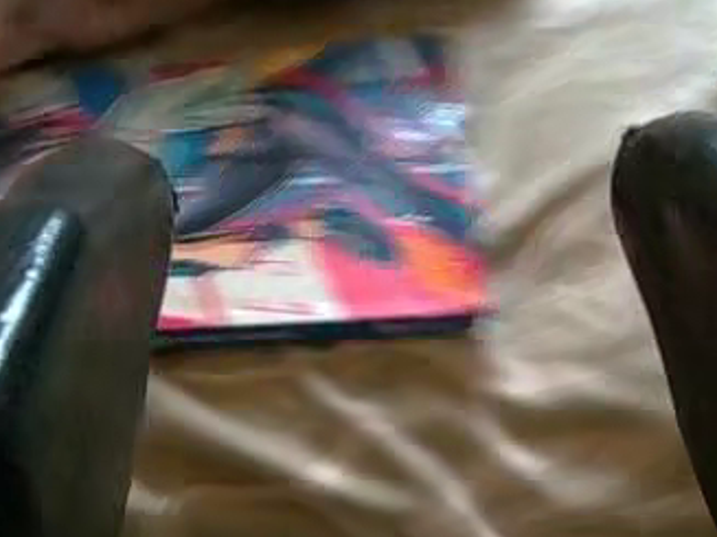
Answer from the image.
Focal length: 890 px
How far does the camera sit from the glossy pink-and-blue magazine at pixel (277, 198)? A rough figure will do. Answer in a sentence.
The distance between the lens and the glossy pink-and-blue magazine at pixel (277, 198) is 0.37 metres.
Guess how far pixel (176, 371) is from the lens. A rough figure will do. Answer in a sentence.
Seen from the camera, pixel (176, 371) lies at a depth of 0.34 metres.
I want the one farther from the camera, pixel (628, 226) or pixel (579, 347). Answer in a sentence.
Comparing pixel (579, 347) and pixel (628, 226), the more distant object is pixel (579, 347).
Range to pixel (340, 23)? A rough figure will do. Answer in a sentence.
Relative to the camera, pixel (340, 23) sits at a depth of 0.43 metres.
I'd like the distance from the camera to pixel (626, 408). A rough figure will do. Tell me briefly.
The depth at pixel (626, 408) is 0.34 metres.
